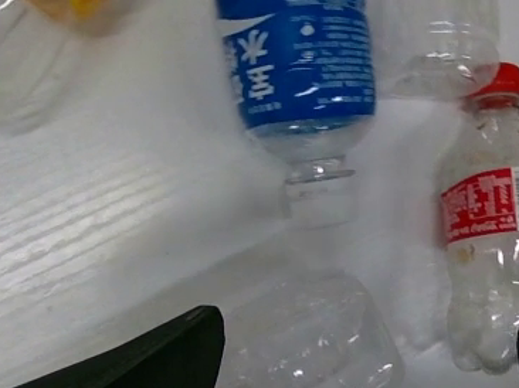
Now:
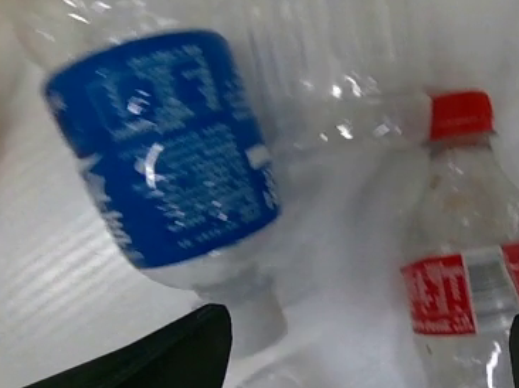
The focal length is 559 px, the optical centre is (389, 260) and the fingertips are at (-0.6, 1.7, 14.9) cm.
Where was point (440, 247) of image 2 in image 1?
[489, 166]
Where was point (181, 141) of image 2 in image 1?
[338, 21]
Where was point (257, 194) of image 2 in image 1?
[372, 86]
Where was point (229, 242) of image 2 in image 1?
[347, 115]
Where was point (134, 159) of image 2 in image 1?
[302, 22]
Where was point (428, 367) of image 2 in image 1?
[465, 269]
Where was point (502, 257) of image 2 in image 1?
out of view
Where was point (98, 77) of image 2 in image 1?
out of view
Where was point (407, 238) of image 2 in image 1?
[450, 169]
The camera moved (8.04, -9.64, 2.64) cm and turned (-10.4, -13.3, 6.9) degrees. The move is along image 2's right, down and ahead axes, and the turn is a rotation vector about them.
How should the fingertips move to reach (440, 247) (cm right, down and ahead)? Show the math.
Match in image 1: (489, 166)
Lens distortion: small
With the camera's turn undone = (489, 166) rotated by (10.4, 13.3, -6.9) degrees = (620, 24)
Parallax in y = 24 - 247 = -223 px
Pixels from centre = 24 - 260 = -236 px
Depth = (focal length * move down - pixels from centre * move ahead) / parallax = (559 * (-9.64) - (-236) * 2.64) / (-223) = (-5388.76 - (-623.04)) / (-223) = -4765.72 / (-223) = 21.4 cm
Right of the camera = (x - centre x) * depth / focal length = (440 - 389) * 21.4 / 559 = 2.0 cm
Down from the camera = (y - centre y) * depth / focal length = (247 - 260) * 21.4 / 559 = -0.5 cm
From the fingertips = (right, down, depth) - fingertips = (2.0, -0.5, 21.4) - (-0.6, 1.7, 14.9) = (2.6, -2.2, 6.5) cm
Is that point where the fingertips would close? no
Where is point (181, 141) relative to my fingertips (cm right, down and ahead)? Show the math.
Match in image 1: (338, 21)
Lens distortion: small
With the camera's turn undone = (338, 21) rotated by (10.4, 13.3, -6.9) degrees = (432, -110)
Parallax in x = 432 - 181 = 251 px
Pixels from centre = 432 - 389 = 43 px
Depth = (focal length * move right - pixels from centre * move ahead) / parallax = (559 * 8.04 - 43 * 2.64) / 251 = (4494.36 - 113.52) / 251 = 4380.84 / 251 = 17.5 cm
Right of the camera = (x - centre x) * depth / focal length = (181 - 389) * 17.5 / 559 = -6.5 cm
Down from the camera = (y - centre y) * depth / focal length = (141 - 260) * 17.5 / 559 = -3.7 cm
From the fingertips = (right, down, depth) - fingertips = (-6.5, -3.7, 17.5) - (-0.6, 1.7, 14.9) = (-5.9, -5.4, 2.6) cm
Is that point where the fingertips would close? no
